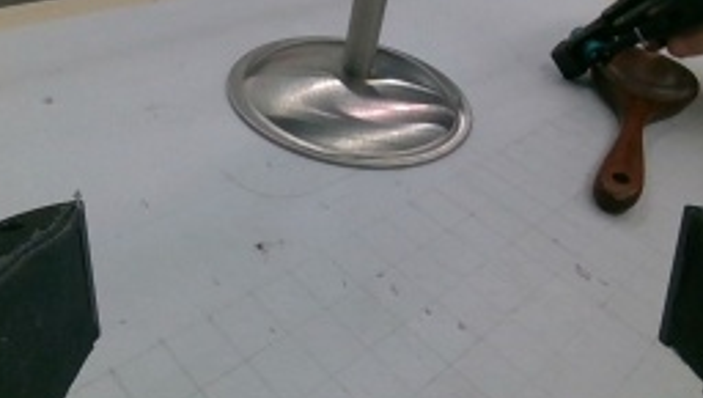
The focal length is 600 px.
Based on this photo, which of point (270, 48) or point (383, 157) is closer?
point (383, 157)

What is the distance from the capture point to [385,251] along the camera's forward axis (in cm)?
27.0

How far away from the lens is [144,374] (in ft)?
0.663

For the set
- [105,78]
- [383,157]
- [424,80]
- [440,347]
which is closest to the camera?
[440,347]

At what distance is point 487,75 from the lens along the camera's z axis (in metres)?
0.423

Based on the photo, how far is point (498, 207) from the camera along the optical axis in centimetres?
30.8

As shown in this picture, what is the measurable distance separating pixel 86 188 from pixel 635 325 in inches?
9.86

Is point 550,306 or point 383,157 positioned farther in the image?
point 383,157

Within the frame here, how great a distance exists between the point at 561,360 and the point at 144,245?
176 mm

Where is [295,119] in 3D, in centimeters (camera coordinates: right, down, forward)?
(-3.2, -4.5, 33.3)

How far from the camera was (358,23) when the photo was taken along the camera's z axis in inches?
13.28

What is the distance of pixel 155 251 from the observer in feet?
0.809

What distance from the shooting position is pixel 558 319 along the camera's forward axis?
25.6 cm

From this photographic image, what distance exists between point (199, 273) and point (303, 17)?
0.267 m

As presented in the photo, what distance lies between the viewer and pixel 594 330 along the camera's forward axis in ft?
0.833

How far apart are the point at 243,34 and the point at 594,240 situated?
26.2 centimetres

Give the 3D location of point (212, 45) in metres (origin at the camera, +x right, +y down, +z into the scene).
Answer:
(-0.093, -0.103, 0.392)

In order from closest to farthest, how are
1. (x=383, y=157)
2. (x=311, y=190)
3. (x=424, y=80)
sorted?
(x=311, y=190) < (x=383, y=157) < (x=424, y=80)

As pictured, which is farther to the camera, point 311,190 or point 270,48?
point 270,48

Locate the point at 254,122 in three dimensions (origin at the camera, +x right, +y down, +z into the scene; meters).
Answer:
(-0.054, -0.042, 0.325)

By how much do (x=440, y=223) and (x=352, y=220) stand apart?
4.3cm

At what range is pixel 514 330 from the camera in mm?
246

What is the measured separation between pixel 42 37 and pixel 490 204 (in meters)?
0.291
